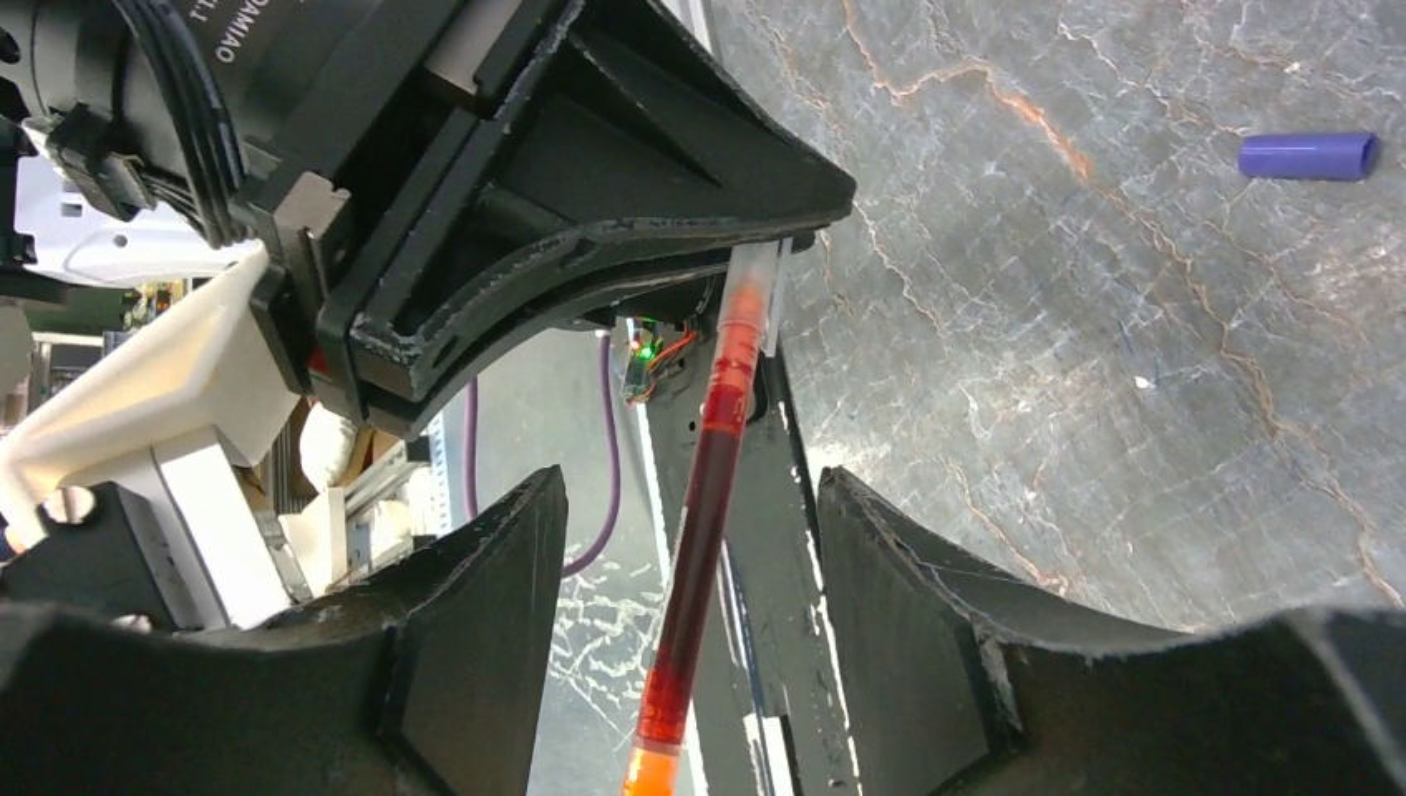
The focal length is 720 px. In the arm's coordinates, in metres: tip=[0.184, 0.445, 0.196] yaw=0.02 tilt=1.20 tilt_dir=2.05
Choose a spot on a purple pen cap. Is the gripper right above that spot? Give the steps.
Purple pen cap: at (1300, 156)
Where the gripper would land: (1058, 478)
Offset right in the picture ≈ 0.081 m
Offset up in the picture ≈ 0.097 m
Picture right, in the arm's axes = (cos(yaw), sin(yaw)) = (cos(0.02), sin(0.02)) = (1.000, 0.020)
Picture up, in the arm's axes = (-sin(yaw), cos(yaw)) = (-0.020, 1.000)
Move = offset right * picture right + offset up * picture up = 0.081 * (1.000, 0.020) + 0.097 * (-0.020, 1.000) = (0.079, 0.099) m
Goal = tip + move = (0.184, 0.445) + (0.079, 0.099) = (0.263, 0.544) m
Distance to move = sqrt(0.079^2 + 0.099^2) = 0.127 m
Lined up (within 0.02 m)? 0.127 >= 0.02, so no
